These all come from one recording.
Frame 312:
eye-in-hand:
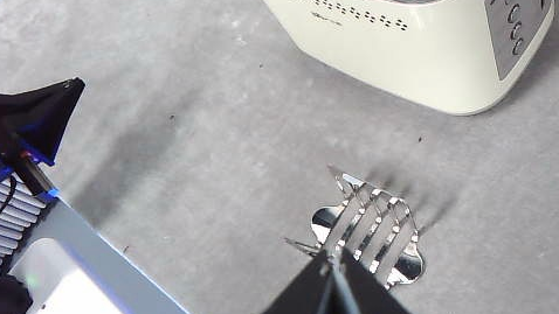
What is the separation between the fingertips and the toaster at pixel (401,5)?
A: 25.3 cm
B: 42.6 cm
A
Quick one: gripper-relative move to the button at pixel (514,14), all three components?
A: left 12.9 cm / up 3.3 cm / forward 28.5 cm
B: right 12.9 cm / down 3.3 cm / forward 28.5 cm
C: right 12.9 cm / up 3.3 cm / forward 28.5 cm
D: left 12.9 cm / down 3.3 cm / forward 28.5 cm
C
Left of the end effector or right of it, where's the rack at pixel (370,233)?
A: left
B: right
B
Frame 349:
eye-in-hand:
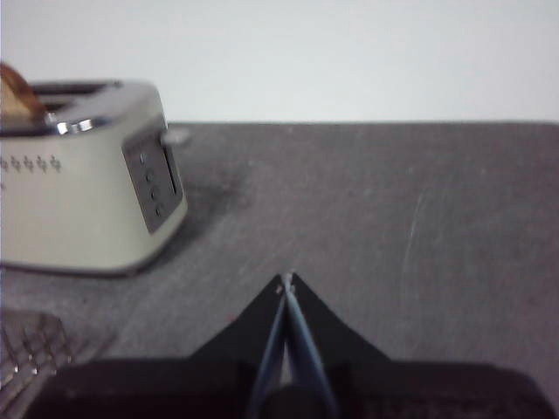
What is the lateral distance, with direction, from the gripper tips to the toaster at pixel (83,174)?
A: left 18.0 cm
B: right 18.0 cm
A
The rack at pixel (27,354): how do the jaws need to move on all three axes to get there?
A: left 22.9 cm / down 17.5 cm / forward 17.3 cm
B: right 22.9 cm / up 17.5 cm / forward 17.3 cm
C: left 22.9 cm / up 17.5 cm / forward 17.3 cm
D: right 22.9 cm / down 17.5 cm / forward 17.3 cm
A
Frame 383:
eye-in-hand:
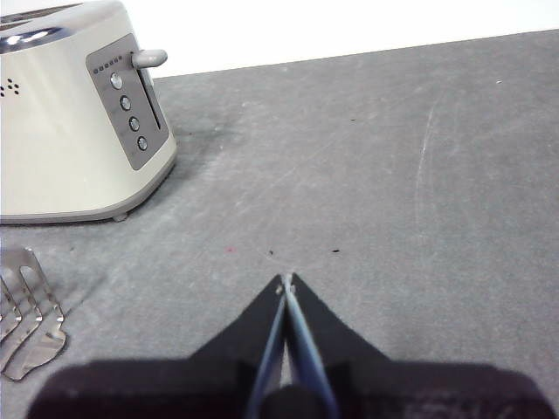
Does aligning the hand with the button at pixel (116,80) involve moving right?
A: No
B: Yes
A
